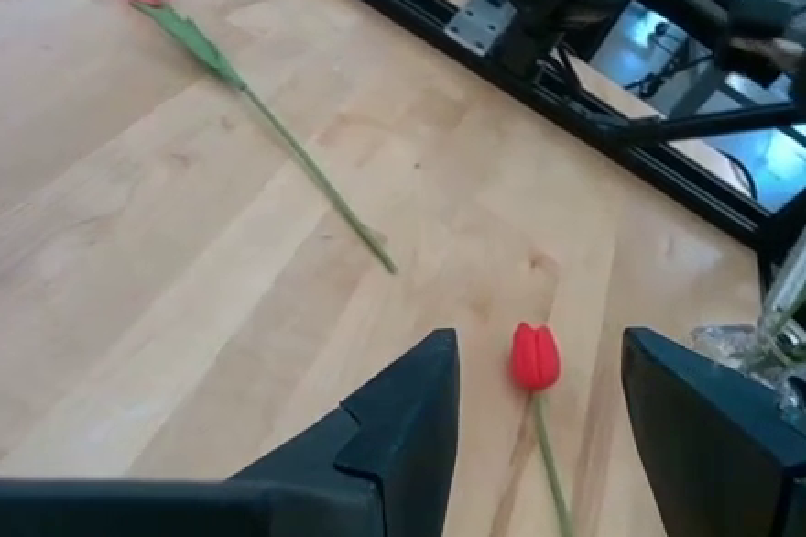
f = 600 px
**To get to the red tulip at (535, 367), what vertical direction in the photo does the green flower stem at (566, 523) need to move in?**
up

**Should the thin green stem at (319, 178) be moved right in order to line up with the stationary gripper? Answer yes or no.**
yes

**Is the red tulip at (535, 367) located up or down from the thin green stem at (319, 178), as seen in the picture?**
down

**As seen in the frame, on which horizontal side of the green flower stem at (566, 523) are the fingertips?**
left

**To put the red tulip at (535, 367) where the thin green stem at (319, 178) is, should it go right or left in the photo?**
left

